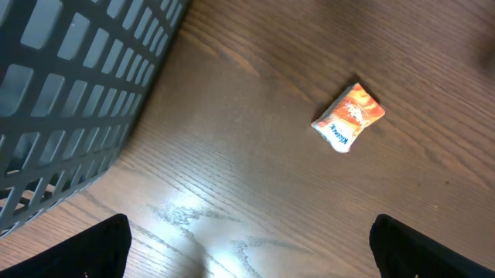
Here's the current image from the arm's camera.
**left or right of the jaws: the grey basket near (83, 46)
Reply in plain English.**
To reach the grey basket near (83, 46), the hand has to go left.

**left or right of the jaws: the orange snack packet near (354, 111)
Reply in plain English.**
To reach the orange snack packet near (354, 111), the hand has to go right.

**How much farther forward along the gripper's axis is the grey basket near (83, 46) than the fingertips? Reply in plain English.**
Measured along the approach axis, the fingertips are short of the grey basket near (83, 46) by 87 mm.

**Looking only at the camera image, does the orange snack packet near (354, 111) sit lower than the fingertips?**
No.

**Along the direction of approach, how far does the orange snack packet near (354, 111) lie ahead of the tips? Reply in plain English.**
The forward offset of the orange snack packet near (354, 111) from the gripper's fingertips along the gripper's pointing direction is 212 mm.

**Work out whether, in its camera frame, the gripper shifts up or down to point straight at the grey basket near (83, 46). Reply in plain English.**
In the wrist camera image, pointing straight at the grey basket near (83, 46) requires the gripper to move up.

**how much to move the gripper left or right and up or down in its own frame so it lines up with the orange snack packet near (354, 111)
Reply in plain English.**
The alignment correction needed for the orange snack packet near (354, 111) in the tool frame is 126 mm to the right and 29 mm down.

